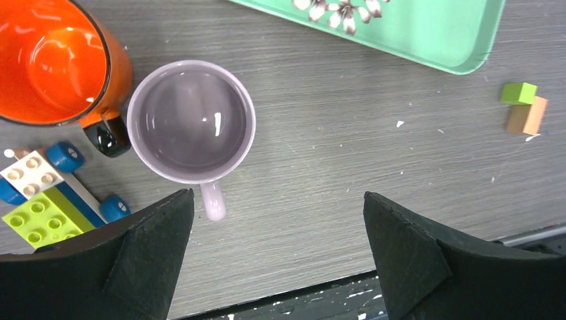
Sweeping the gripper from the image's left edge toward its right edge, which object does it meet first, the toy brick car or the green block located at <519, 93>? The toy brick car
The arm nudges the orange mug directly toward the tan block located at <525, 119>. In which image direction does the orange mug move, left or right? Right
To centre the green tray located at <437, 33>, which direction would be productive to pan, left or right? Right
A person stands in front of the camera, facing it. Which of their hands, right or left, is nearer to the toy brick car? Right
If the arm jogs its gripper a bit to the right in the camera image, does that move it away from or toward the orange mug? Away from
